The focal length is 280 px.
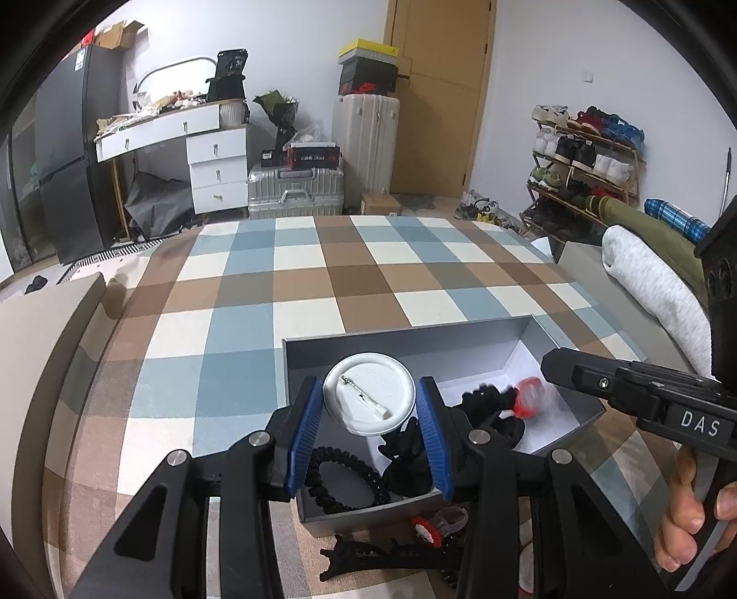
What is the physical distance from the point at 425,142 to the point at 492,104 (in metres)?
0.69

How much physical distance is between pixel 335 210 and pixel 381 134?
1.713ft

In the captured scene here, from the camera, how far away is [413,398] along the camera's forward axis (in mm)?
125

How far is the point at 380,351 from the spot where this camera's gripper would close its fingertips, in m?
0.04

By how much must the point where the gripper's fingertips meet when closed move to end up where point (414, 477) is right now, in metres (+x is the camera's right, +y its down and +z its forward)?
(0.025, 0.053, 0.003)

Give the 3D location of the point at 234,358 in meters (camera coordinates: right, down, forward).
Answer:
(-0.111, 0.036, 0.214)

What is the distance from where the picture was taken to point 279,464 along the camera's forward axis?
0.07 metres

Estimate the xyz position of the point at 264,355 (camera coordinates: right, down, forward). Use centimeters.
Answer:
(-8.6, 3.3, 22.2)

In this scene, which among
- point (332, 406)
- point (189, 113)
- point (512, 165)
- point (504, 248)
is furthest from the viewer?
point (512, 165)

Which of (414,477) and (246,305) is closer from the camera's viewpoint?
(414,477)

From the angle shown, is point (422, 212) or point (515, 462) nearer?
point (515, 462)

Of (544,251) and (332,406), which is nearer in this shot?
(332,406)

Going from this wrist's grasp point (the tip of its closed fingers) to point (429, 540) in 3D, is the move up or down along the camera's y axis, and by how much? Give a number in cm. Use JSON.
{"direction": "down", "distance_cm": 8.4}

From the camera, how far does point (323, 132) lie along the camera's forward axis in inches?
63.05

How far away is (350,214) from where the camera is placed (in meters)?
1.57

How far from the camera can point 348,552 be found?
0.351ft

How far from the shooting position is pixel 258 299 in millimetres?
277

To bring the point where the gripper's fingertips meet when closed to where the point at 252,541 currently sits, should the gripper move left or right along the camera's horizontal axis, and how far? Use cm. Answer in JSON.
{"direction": "left", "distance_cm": 2.4}

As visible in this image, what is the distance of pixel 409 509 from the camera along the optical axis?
10.3 cm

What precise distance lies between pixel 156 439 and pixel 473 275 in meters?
0.39

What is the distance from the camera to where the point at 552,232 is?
1.27m

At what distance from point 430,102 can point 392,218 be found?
1.89 meters

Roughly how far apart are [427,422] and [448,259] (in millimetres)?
328

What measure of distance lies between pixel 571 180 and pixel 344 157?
4.099ft

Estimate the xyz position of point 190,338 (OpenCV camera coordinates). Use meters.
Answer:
(-0.163, 0.022, 0.224)

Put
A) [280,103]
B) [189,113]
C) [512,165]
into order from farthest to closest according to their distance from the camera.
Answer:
[512,165] > [280,103] > [189,113]

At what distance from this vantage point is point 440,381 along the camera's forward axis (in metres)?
0.21
